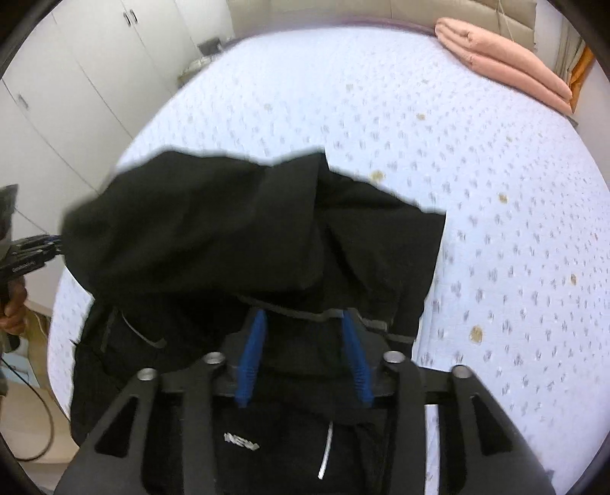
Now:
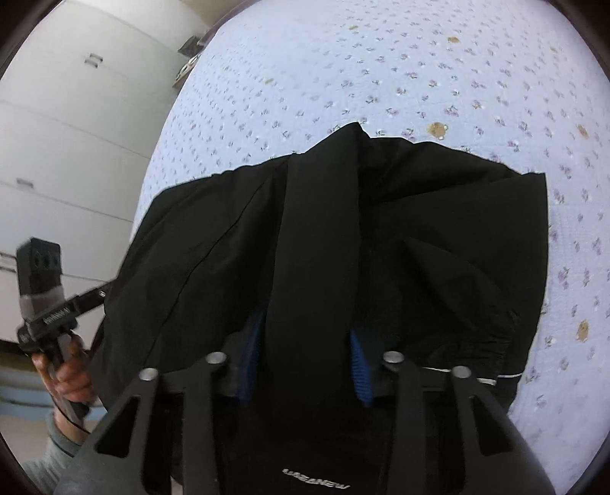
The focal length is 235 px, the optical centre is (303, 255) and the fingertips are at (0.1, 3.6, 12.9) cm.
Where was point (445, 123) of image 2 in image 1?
[384, 173]
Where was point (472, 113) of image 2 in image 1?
[408, 171]
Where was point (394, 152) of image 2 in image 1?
[340, 178]
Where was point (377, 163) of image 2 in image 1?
[327, 181]
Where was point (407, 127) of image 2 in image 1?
[355, 170]
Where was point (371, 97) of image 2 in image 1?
[338, 143]
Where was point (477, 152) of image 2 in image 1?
[400, 196]
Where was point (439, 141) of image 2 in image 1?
[374, 184]
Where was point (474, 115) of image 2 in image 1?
[408, 172]
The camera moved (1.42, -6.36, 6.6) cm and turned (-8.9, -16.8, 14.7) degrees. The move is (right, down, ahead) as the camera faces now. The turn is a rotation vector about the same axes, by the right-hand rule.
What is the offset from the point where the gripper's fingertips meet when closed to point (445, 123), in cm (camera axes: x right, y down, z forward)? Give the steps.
In image 1: (384, 173)
Lens distortion: too large to triangulate
Depth by eye: about 17.5 cm
Right of the camera: about 14.1 cm
Down from the camera: about -13.1 cm
Offset = (right, down, depth) - fingertips = (14.1, -13.1, 17.5) - (0.1, 3.6, 12.9) = (14.0, -16.7, 4.6) cm
Between the fingers? no
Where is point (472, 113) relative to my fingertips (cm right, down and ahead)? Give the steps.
In image 1: (408, 171)
Lens distortion: too large to triangulate
Depth by eye: about 15.9 cm
Right of the camera: about 17.4 cm
Down from the camera: about -14.6 cm
Offset = (right, down, depth) - fingertips = (17.4, -14.6, 15.9) - (0.1, 3.6, 12.9) = (17.3, -18.2, 3.0) cm
Between the fingers? no
